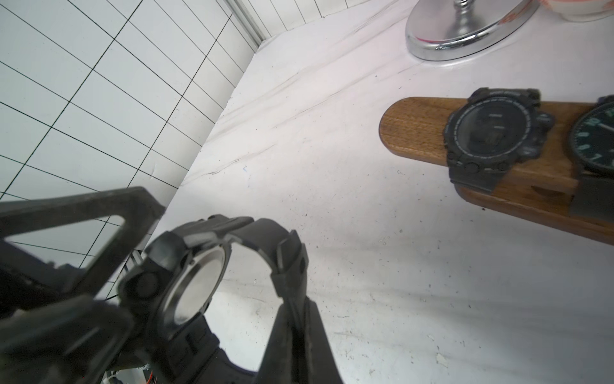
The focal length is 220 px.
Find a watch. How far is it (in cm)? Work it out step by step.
Pixel: (495, 132)
Edges: (467, 100), (515, 162)
Apparent size = √((515 - 467)² + (162 - 100)²) = 78 px
Actual size ≈ 5.0 cm
Distance from the camera = focal length × actual size / apparent size = 220 × 5.0 / 78 = 14.1 cm
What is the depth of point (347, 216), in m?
0.282
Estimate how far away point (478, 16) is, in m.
0.268
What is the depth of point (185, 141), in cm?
64.7
